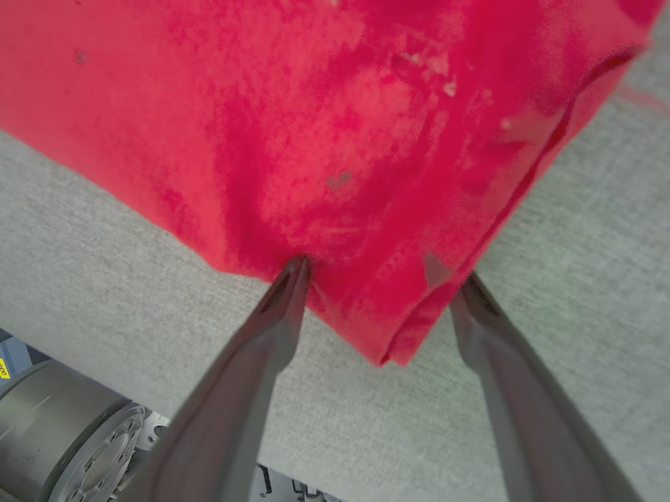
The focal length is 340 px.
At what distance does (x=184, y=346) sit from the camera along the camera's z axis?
0.439 ft

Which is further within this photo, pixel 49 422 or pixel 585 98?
pixel 49 422

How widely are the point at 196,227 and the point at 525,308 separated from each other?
0.098 meters

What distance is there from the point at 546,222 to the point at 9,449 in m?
0.458

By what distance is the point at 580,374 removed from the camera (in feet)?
0.317

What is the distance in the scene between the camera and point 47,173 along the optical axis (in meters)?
0.118

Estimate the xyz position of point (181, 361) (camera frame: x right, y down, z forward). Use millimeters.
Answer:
(-59, 43, 139)

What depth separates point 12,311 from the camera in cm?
16.1

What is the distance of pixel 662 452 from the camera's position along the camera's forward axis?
0.100 metres

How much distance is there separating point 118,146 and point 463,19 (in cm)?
9.6

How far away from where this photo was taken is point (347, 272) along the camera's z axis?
10.0cm

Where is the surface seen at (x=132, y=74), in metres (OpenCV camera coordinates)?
(-0.053, -0.046, 0.093)

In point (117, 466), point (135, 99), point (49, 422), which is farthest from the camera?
point (117, 466)

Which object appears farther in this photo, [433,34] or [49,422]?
[49,422]

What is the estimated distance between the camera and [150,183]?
0.103 metres

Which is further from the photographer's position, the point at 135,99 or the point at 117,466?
the point at 117,466

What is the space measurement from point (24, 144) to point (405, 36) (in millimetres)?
124

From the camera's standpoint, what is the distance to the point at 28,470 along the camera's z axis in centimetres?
31.4

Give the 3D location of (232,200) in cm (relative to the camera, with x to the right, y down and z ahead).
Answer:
(-2.8, -1.4, 9.7)

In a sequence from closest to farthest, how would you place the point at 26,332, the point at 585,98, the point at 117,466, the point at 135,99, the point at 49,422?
the point at 585,98, the point at 135,99, the point at 26,332, the point at 49,422, the point at 117,466

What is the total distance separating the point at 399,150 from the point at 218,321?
0.085 m

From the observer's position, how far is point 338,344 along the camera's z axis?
0.114m

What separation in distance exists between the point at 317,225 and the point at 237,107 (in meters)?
0.036
